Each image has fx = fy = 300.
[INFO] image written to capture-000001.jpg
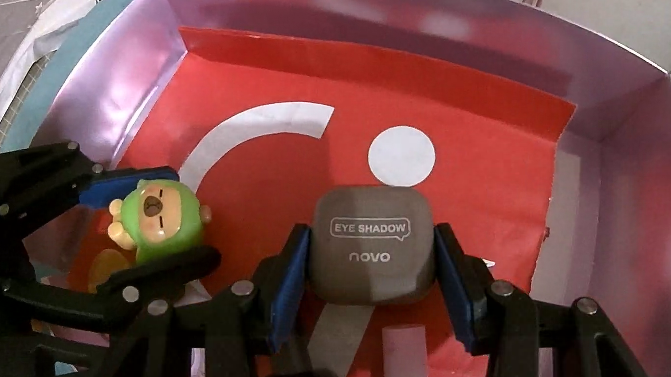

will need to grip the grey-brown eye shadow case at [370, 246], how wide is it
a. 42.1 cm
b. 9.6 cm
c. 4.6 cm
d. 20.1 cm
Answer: c. 4.6 cm
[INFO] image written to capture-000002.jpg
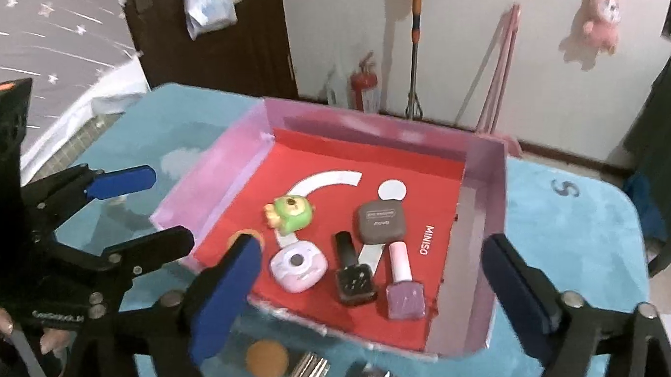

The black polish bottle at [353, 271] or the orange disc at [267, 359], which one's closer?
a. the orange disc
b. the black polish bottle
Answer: a. the orange disc
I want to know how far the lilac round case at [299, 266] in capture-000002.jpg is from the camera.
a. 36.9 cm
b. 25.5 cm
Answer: b. 25.5 cm
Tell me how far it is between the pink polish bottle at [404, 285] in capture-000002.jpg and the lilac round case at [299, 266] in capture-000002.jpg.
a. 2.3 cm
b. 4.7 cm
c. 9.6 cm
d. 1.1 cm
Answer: c. 9.6 cm
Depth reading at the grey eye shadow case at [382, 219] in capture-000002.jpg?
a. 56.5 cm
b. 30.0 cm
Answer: b. 30.0 cm
